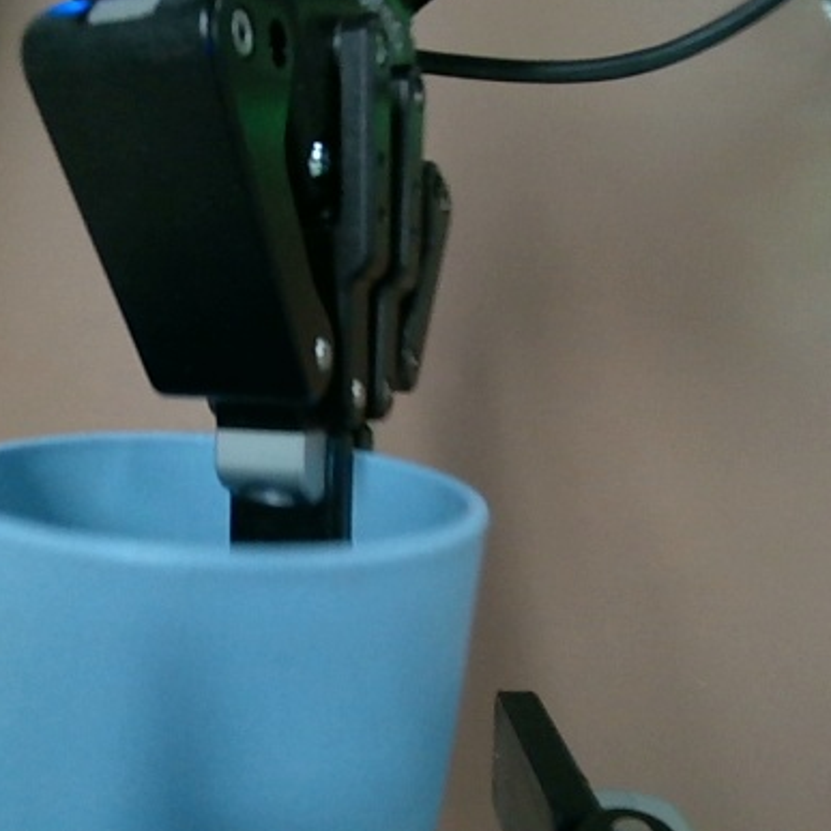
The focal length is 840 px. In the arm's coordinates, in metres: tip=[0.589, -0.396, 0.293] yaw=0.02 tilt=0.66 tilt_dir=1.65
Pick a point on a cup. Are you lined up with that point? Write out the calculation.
Cup: at (177, 713)
Going straight down, the gripper lands at: (253, 706)
Error right in the picture ≈ -0.002 m
Error up in the picture ≈ -0.013 m
Picture right, in the arm's axes = (cos(yaw), sin(yaw)) = (cos(0.02), sin(0.02)) = (1.000, 0.020)
Picture up, in the arm's axes = (-sin(yaw), cos(yaw)) = (-0.020, 1.000)
Move = error right × picture right + error up × picture up = -0.002 × (1.000, 0.020) + (-0.013) × (-0.020, 1.000) = (-0.002, -0.013) m
New position = tip + move = (0.589, -0.396) + (-0.002, -0.013) = (0.587, -0.409) m
Distance to move = √((-0.002)² + (-0.013)²) = 0.013 m
Lined up (within 0.02 m)? 0.013 < 0.02, so yes
